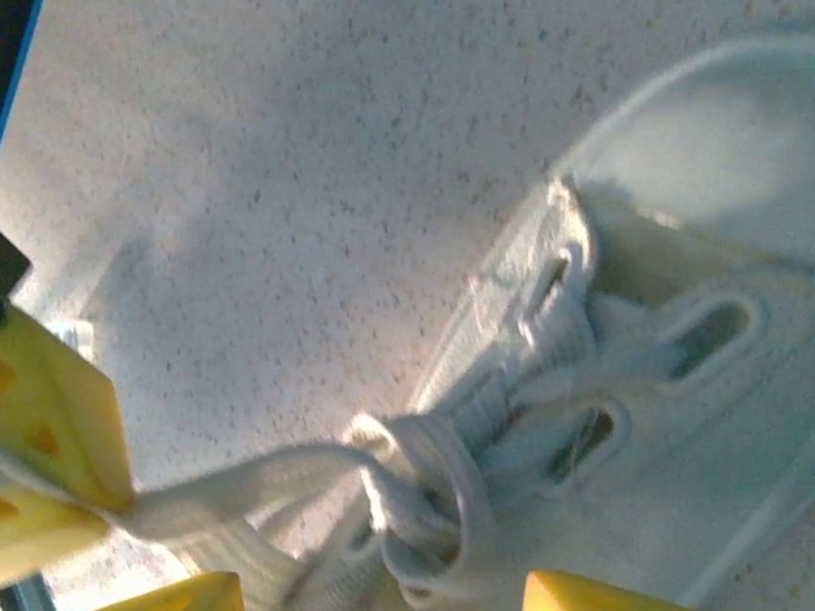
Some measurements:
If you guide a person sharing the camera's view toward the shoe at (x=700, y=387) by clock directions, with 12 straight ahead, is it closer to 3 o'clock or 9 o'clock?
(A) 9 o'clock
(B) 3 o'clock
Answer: (B) 3 o'clock
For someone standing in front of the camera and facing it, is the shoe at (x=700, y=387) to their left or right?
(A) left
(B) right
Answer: (A) left
